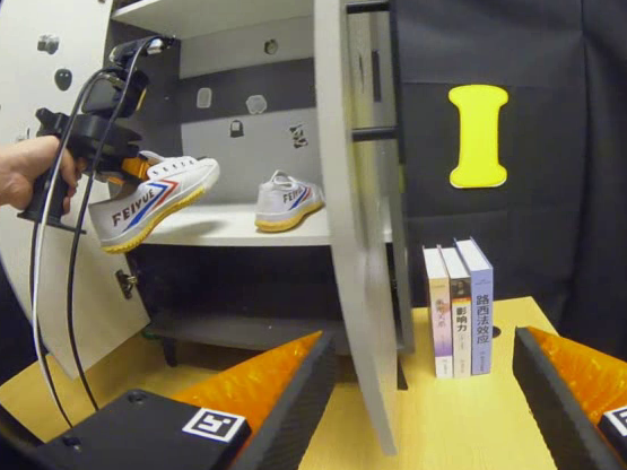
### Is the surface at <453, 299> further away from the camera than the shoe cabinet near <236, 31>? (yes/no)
No

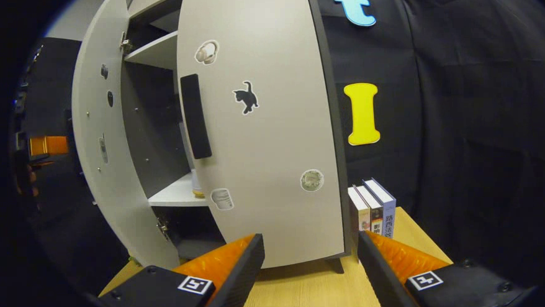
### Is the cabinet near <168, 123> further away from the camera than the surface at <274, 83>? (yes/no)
Yes

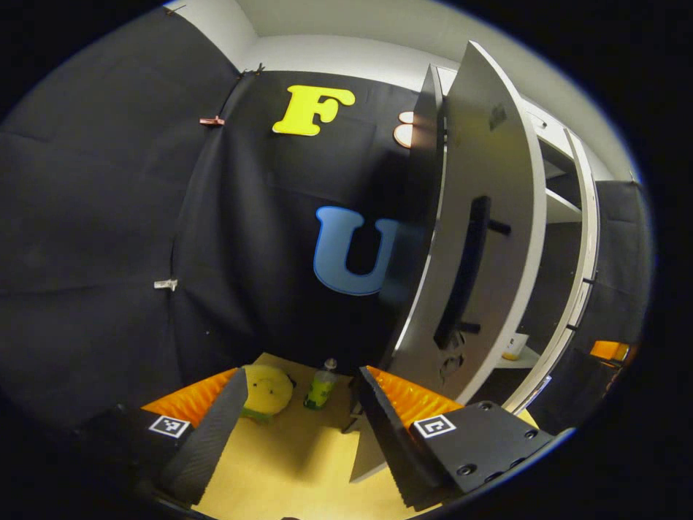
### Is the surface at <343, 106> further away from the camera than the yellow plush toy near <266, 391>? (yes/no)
Yes

